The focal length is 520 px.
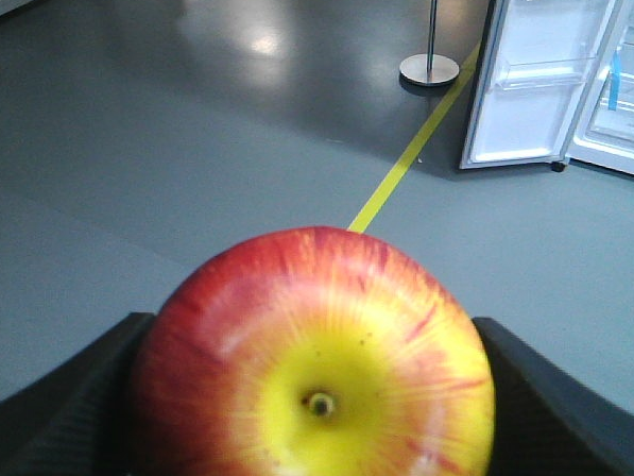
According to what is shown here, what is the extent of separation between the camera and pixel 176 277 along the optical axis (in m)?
1.626

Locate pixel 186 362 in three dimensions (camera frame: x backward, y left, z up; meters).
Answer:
(-0.095, 0.023, -0.022)

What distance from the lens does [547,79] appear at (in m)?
1.599

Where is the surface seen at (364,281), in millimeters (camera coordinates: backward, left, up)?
(-100, -9, -8)

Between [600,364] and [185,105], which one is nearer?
[600,364]

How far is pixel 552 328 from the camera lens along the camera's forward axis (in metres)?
1.449

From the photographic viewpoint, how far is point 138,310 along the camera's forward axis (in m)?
1.535

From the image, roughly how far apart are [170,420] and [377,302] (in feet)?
0.139

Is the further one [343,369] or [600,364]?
[600,364]

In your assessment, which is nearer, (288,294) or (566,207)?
(288,294)

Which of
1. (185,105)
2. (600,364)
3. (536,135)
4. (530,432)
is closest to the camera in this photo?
(530,432)

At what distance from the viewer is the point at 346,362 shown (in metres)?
0.096

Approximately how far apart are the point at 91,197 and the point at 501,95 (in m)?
1.458

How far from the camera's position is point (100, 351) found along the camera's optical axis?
0.099 metres

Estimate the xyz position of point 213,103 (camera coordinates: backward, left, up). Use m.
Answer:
(-2.337, 0.463, 0.604)

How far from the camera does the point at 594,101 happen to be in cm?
176.1

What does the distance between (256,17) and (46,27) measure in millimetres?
1189

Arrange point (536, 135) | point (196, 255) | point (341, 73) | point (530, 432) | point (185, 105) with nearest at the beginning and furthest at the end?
point (530, 432)
point (196, 255)
point (536, 135)
point (185, 105)
point (341, 73)

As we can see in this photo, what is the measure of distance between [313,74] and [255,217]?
1004mm

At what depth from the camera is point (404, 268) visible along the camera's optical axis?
0.106 metres

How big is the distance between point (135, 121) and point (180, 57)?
0.585 meters

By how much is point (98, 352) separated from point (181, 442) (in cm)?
2.3

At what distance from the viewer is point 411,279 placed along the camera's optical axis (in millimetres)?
104
